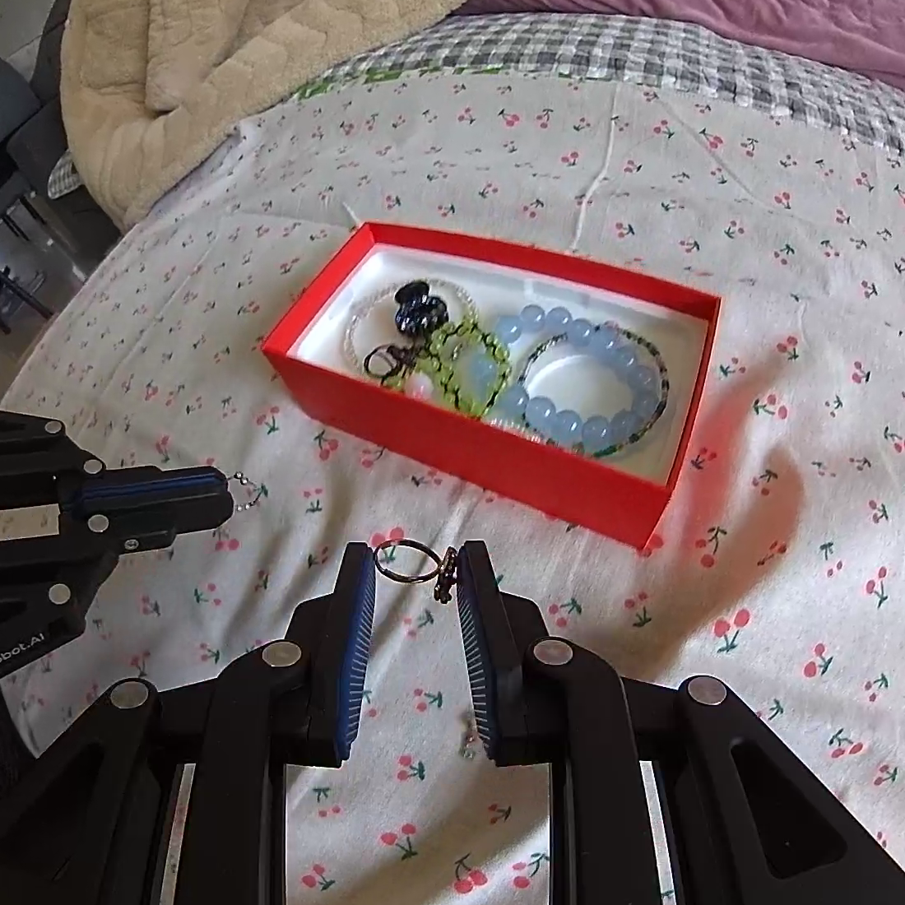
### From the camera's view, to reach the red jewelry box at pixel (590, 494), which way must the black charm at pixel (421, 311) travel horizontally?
right

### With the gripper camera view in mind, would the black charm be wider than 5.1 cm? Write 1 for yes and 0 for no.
0

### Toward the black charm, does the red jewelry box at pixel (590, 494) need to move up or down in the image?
up

